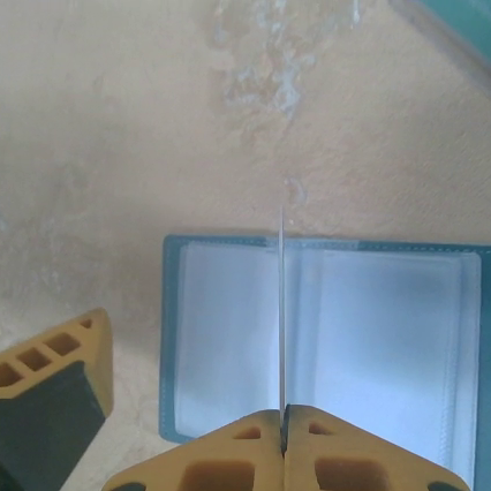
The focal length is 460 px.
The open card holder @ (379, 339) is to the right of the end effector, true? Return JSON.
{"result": true}
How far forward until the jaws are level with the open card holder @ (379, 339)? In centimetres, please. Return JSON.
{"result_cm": 8}
